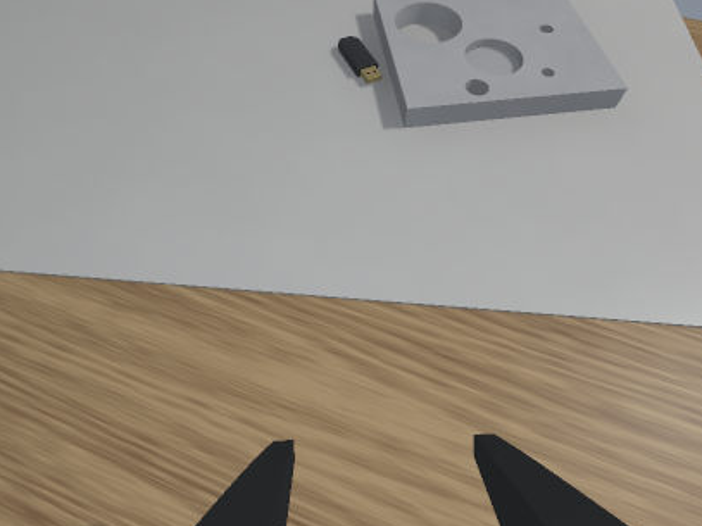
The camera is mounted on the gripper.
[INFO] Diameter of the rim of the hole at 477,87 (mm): 17 mm
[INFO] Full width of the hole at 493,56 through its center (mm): 42 mm
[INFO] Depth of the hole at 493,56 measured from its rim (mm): 7 mm
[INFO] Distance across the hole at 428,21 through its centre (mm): 53 mm
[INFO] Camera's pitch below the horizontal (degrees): 60 degrees
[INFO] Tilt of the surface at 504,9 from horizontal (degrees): 0 degrees
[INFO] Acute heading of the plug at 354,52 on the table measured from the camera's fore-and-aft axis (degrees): 25 degrees
